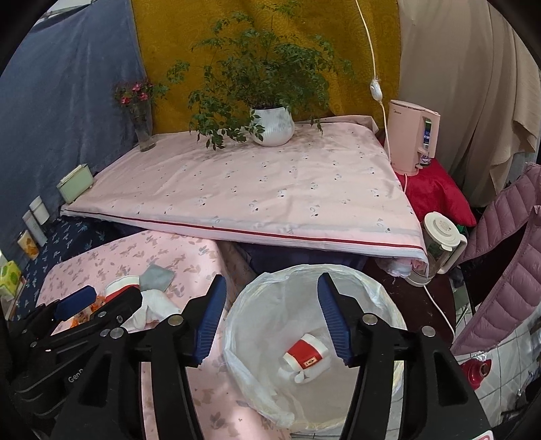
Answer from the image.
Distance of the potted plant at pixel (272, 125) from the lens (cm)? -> 61.5 cm
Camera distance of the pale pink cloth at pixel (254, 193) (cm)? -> 47.5 cm
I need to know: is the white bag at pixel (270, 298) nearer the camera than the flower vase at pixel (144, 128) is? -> yes
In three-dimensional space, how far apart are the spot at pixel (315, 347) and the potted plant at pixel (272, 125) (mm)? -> 634 mm
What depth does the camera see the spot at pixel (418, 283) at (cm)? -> 54.1 cm
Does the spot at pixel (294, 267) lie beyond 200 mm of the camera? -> yes
